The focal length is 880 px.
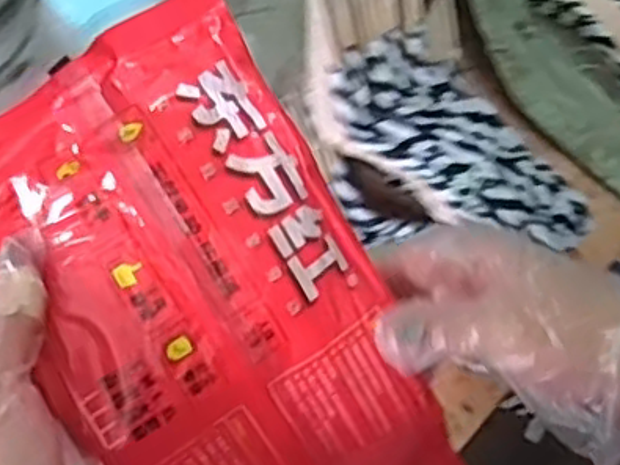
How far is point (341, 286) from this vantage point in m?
0.37

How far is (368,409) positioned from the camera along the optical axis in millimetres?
399

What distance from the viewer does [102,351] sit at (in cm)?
35.2

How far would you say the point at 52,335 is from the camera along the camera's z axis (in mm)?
351

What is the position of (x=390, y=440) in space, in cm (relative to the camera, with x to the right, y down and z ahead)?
(3.8, 9.6, 41.6)

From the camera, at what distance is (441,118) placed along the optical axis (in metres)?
0.69

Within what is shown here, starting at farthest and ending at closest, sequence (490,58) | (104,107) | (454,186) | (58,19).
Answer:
(490,58)
(454,186)
(58,19)
(104,107)

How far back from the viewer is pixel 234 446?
1.238 feet

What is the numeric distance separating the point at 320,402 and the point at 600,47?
0.60m

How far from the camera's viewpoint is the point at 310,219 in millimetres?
359

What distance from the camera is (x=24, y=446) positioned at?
12.35 inches

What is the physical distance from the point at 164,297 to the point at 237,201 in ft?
0.15

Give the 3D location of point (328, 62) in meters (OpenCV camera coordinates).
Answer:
(0.015, -0.133, 0.675)

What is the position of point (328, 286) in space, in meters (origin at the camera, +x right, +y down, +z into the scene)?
(0.008, 0.022, 0.371)

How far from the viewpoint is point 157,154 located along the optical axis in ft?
1.13

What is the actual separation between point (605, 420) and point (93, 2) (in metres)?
0.43

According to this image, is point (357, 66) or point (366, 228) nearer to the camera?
point (357, 66)

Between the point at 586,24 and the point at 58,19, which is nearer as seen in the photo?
the point at 58,19

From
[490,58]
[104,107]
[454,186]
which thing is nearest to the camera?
[104,107]

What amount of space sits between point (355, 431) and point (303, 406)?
0.03 metres

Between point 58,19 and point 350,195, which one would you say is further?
point 350,195

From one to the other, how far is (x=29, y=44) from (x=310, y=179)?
0.37 meters

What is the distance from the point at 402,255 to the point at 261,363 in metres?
0.08
